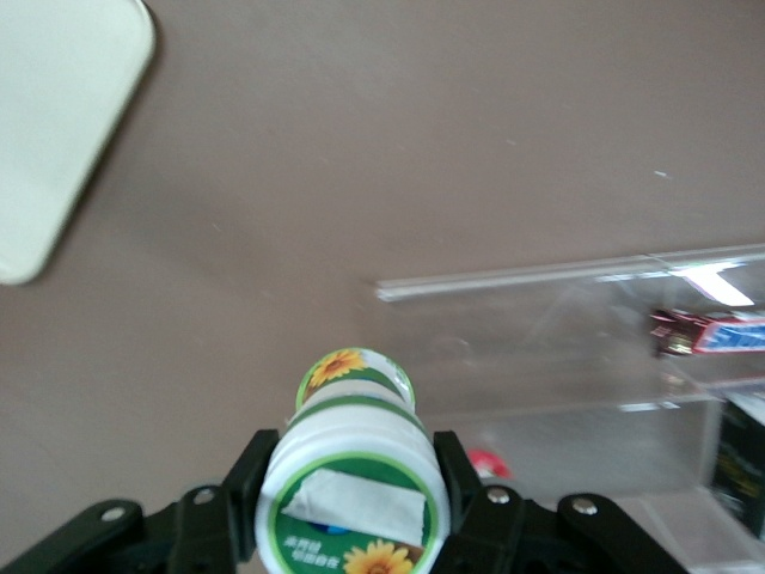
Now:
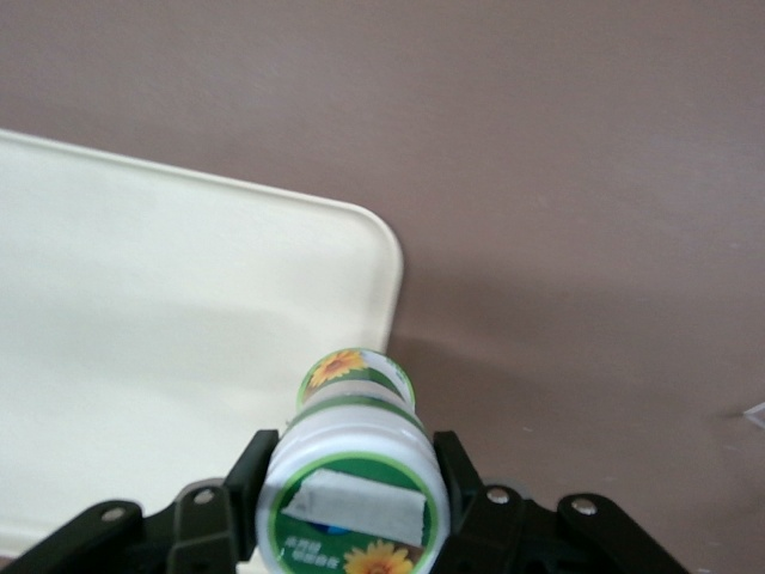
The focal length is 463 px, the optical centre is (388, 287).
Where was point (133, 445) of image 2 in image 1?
out of view
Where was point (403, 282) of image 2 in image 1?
[155, 70]
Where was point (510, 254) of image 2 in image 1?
[239, 82]
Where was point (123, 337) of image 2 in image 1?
out of view
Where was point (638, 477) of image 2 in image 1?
[286, 303]
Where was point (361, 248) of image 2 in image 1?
[131, 28]
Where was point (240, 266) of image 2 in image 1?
[36, 0]
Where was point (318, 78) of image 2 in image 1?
out of view
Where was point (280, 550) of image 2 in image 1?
moved
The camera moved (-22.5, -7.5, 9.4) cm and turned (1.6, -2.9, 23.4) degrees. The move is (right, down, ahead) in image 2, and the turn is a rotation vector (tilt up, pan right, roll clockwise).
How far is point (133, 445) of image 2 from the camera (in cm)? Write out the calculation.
Match in image 1: out of view, so can't triangulate
Depth ≈ 29.8 cm
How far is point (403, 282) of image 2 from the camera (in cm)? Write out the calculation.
Match in image 1: (155, 70)
Lens distortion: small
Without the rotation = (155, 70) rotated by (-1.6, 2.9, -23.4) degrees = (124, 192)
Disparity in x = 124 − 403 = -279 px
Pixels from centre = 124 − 388 = -264 px
Depth = (focal length × move right − pixels from centre × move ahead) ÷ disparity = (463 × (-22.5) − (-264) × 9.4) ÷ (-279) = (-10417.5 − (-2481.6)) ÷ (-279) = -7935.9 ÷ (-279) = 28.4 cm
